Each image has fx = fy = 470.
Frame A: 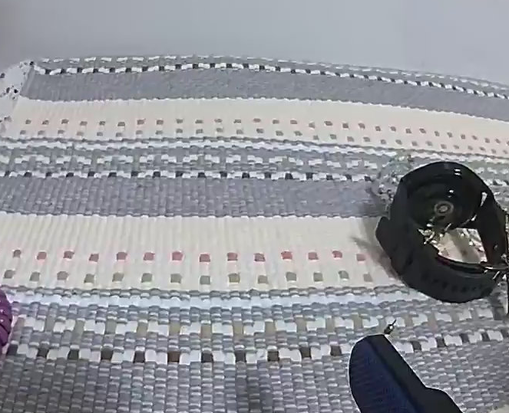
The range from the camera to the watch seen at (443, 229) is 246 mm.
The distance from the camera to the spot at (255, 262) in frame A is 222 mm.
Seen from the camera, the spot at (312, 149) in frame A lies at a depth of 306 mm.
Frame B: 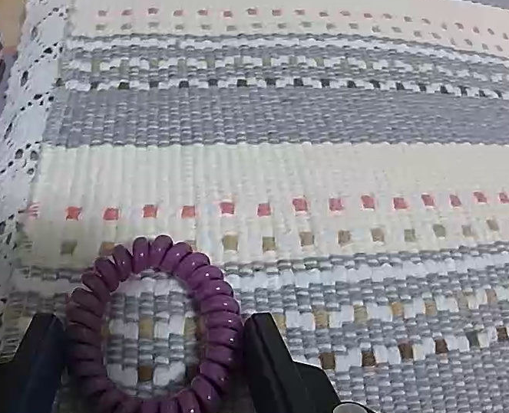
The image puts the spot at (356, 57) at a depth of 221 mm.
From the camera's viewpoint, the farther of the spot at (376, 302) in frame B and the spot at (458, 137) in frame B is the spot at (458, 137) in frame B.
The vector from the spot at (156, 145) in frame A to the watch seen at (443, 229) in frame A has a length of 178 mm.
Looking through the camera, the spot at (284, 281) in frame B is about 145 mm away.
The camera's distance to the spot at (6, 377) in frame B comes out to 84 mm.
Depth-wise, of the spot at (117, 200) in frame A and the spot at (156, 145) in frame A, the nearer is the spot at (117, 200) in frame A.
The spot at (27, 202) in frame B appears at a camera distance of 149 mm.
